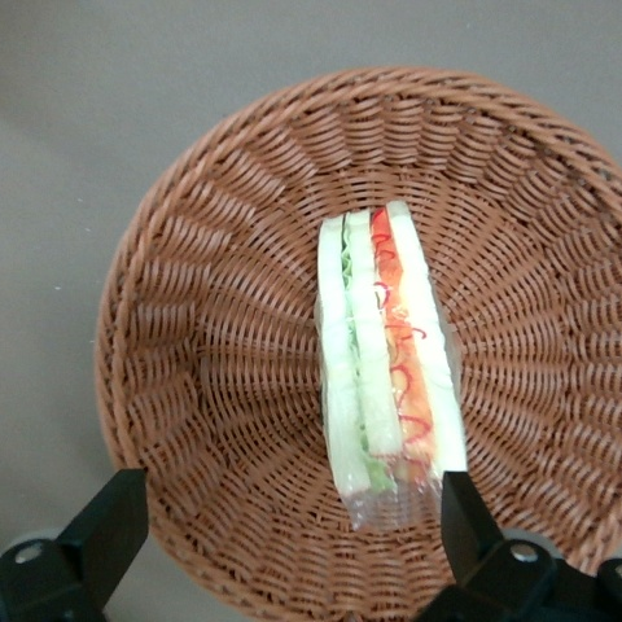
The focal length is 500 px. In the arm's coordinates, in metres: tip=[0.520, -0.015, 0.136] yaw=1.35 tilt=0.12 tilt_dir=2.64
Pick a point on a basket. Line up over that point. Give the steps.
Basket: at (555, 275)
Spot straight below the gripper: (306, 397)
Gap right in the image ~ 0.145 m
Gap up in the image ~ 0.068 m
Image right, in the arm's axes = (cos(yaw), sin(yaw)) = (cos(1.35), sin(1.35)) = (0.219, 0.976)
Image up, in the arm's axes = (-sin(yaw), cos(yaw)) = (-0.976, 0.219)
Move = gap right * image right + gap up * image up = 0.145 * (0.219, 0.976) + 0.068 * (-0.976, 0.219) = (-0.035, 0.156) m
Target = tip + move = (0.520, -0.015) + (-0.035, 0.156) = (0.485, 0.141) m
Distance to move = sqrt((-0.035)**2 + 0.156**2) = 0.160 m
Lined up before the move (within 0.02 m)? 0.160 >= 0.02, so no
